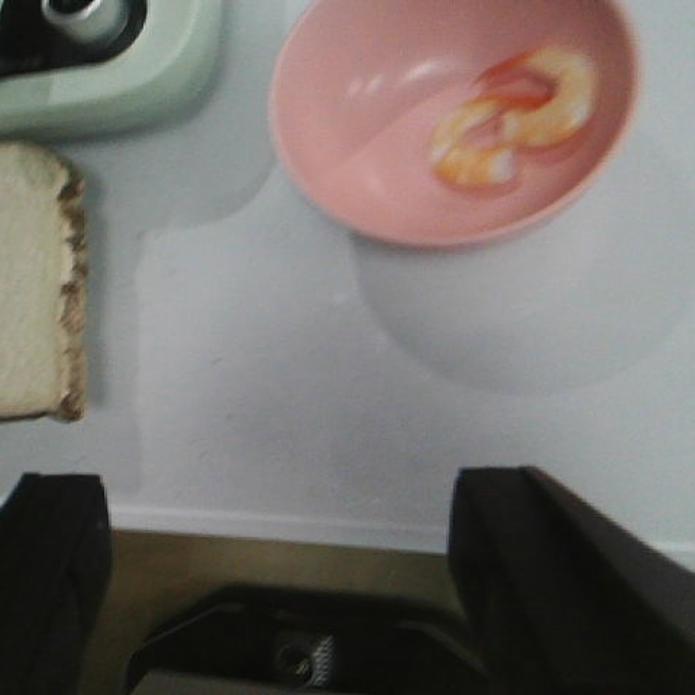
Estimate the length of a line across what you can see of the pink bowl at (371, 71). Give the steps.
Real size ≈ 12.5 cm
Opposite edges: (271, 123), (629, 123)
Size in the image = 629 − 271 = 358 px
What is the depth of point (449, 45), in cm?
30.9
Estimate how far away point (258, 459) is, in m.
0.309
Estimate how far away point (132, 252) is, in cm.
35.8
